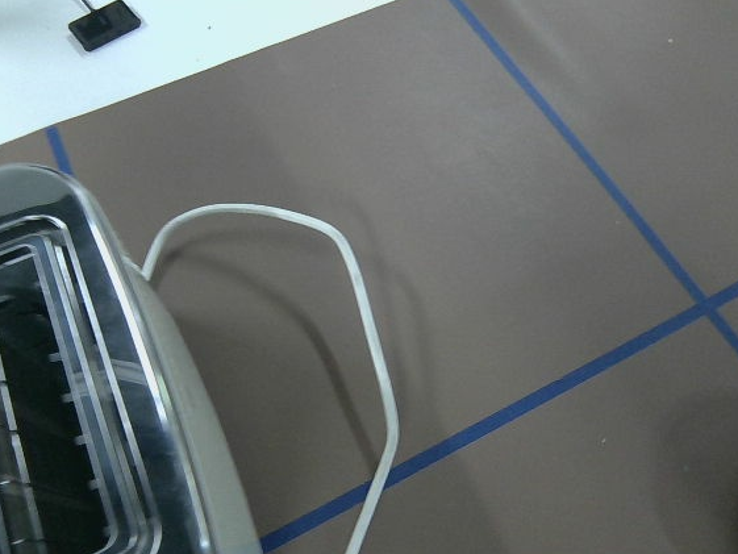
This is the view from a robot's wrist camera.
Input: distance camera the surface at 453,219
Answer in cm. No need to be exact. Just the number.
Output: 50
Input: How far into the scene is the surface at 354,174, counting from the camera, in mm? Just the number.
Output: 518
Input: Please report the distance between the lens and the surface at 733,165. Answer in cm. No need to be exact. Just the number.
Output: 53
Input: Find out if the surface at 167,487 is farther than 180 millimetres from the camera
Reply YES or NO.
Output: YES
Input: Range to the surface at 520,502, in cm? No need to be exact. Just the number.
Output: 41
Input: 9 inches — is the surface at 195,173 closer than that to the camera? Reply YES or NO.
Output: NO
